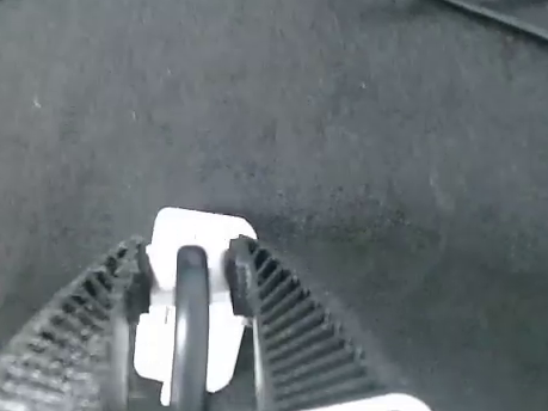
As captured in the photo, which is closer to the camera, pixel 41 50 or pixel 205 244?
pixel 205 244

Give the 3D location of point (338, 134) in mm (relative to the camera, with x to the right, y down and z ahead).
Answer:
(21, -23, 180)

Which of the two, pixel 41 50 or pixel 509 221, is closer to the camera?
pixel 509 221

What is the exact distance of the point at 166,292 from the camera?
0.428ft

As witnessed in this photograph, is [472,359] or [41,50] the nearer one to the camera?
[472,359]

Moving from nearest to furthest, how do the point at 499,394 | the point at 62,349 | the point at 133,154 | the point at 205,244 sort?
the point at 62,349
the point at 205,244
the point at 499,394
the point at 133,154

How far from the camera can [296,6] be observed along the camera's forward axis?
0.619ft

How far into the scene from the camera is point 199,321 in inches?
4.60

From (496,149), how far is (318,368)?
0.11 meters

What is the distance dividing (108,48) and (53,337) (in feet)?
0.43

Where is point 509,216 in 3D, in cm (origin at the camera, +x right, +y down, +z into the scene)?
(7.0, 0.3, 17.1)

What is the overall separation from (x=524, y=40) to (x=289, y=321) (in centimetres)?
13.0

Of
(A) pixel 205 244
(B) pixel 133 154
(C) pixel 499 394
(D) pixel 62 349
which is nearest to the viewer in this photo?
(D) pixel 62 349

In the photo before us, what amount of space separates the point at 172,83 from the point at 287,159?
50mm

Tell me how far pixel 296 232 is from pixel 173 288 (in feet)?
0.19

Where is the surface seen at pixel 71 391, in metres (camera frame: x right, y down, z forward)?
(-0.031, 0.029, 0.083)

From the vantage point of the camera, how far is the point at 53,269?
18.3 centimetres

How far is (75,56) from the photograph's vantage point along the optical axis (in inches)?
7.70

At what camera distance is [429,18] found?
183 mm

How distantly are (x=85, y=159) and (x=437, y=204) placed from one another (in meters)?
0.12

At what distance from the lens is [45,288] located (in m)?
0.18

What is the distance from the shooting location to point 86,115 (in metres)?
0.19

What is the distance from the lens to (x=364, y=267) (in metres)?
0.17
